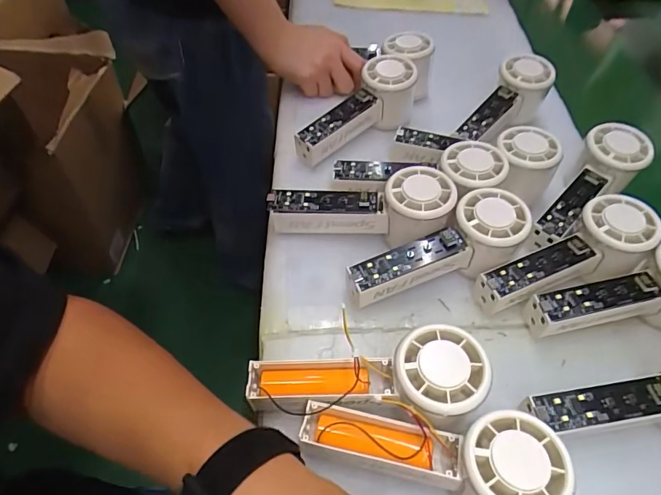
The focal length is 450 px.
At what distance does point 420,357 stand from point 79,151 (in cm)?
120.5

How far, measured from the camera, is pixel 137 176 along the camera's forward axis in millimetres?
1240

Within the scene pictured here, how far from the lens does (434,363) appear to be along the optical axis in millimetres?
278

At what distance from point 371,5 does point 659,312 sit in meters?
0.573

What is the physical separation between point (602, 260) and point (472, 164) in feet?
0.426

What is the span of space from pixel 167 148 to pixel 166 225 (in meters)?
0.305

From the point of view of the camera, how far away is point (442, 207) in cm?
35.7

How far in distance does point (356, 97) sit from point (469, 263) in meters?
0.210

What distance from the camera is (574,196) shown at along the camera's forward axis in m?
0.409

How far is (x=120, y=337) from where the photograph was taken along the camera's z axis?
12.14 inches

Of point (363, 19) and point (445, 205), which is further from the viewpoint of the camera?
point (363, 19)

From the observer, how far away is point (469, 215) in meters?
0.365

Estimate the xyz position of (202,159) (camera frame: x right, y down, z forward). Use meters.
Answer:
(-0.294, -0.203, 1.050)

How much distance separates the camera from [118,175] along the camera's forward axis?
124.1 centimetres

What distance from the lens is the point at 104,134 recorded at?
117.2cm

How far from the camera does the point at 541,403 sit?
0.295 m

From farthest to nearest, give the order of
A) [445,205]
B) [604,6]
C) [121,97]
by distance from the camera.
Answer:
[121,97], [604,6], [445,205]

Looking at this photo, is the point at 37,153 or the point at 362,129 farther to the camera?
the point at 37,153

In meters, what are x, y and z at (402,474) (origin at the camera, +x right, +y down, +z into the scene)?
(0.043, 0.136, 0.273)

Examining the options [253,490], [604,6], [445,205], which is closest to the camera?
[253,490]

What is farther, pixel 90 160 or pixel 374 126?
pixel 90 160

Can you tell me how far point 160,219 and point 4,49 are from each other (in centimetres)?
56.3

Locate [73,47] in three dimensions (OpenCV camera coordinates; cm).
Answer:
(-62.8, -48.9, 111.0)
